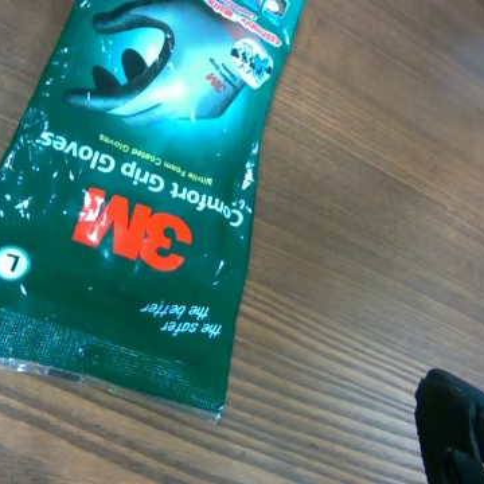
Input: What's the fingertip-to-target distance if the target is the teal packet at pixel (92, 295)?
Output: 12.2 cm
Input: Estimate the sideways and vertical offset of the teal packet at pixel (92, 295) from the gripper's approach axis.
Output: left by 4.6 cm, down by 4.1 cm
